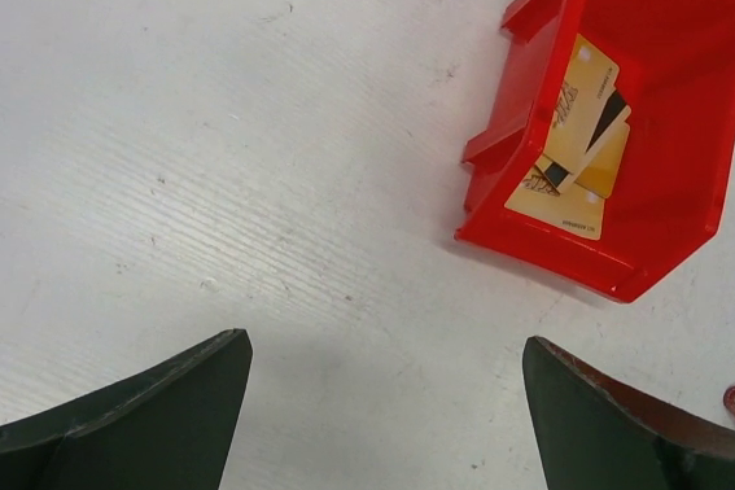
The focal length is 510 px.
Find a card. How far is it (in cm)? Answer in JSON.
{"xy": [593, 73], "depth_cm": 32.4}
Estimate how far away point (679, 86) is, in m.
0.309
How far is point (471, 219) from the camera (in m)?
0.261
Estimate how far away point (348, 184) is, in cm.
28.0
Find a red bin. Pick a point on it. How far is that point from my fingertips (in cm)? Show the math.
Where the fingertips would meet: pixel (384, 345), depth ≈ 14.9 cm
Red bin: pixel (679, 29), depth ≈ 30.4 cm
Ahead = object depth - fingertip depth = 30.4 - 14.9 = 15.5 cm
Right of the fingertips ≈ 17.3 cm
Down from the fingertips ≈ -17.3 cm
Total distance = √(ahead² + right² + down²) = √(15.5² + 17.3² + (-17.3)²) = 29.0 cm
